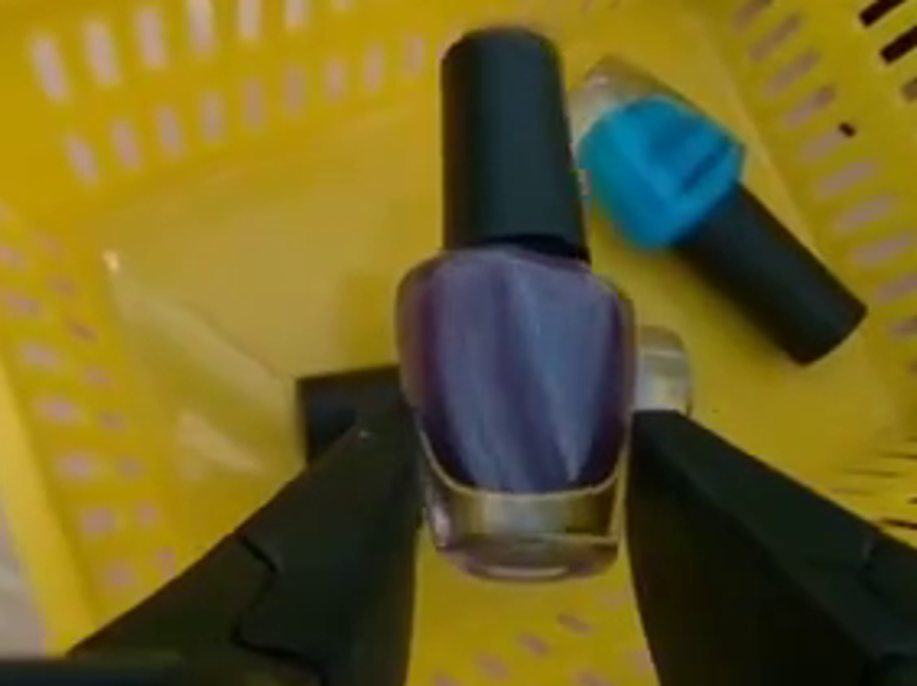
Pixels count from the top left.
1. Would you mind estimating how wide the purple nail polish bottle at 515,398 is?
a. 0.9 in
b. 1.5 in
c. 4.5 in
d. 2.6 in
a
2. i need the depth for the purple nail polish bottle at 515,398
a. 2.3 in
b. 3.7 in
b
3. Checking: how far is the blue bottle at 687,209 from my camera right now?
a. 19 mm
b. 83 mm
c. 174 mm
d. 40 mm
c
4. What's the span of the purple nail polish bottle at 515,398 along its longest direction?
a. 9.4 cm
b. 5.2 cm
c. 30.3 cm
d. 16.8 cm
b
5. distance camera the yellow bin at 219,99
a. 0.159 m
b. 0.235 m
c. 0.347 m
a
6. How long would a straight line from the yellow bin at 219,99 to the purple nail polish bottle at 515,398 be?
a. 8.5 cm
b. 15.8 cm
a
